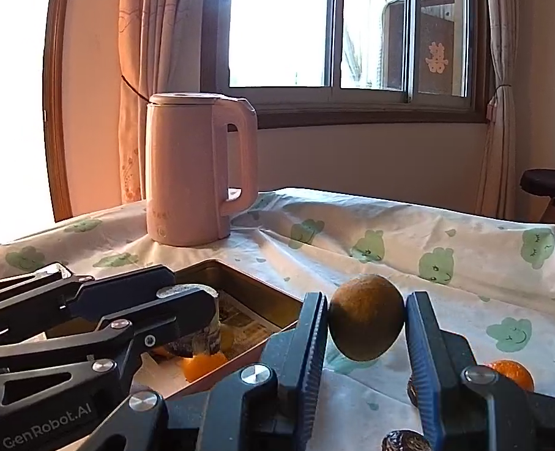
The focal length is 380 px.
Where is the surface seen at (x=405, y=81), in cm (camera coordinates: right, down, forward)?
(64.6, -75.9, 177.8)

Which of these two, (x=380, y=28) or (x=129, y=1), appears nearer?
(x=129, y=1)

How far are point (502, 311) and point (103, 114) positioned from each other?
1159 millimetres

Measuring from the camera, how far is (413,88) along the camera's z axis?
5.840ft

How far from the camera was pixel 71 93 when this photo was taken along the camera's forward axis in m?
0.999

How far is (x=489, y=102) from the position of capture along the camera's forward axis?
6.565 ft

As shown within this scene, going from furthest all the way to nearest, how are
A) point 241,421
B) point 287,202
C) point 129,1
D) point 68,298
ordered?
point 129,1
point 287,202
point 68,298
point 241,421

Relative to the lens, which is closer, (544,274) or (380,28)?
(544,274)

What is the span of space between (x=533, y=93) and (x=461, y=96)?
0.578 meters

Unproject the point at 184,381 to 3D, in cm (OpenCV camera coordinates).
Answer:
(-7.9, 12.3, 27.8)

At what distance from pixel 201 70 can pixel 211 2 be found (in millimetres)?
248

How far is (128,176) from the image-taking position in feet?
3.602

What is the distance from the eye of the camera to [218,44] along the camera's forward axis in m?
1.199

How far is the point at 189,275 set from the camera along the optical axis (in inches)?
14.80

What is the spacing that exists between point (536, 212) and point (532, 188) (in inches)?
16.70

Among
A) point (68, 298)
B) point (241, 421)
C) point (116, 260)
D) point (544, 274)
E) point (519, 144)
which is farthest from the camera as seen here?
point (519, 144)

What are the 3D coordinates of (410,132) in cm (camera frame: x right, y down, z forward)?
(66.0, -46.9, 175.9)

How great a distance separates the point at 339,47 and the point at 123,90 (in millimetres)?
945

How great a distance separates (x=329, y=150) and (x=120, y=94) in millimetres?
877

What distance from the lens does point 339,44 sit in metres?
1.489

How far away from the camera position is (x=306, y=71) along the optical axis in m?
1.509

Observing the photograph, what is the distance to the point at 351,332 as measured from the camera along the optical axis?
0.366 feet
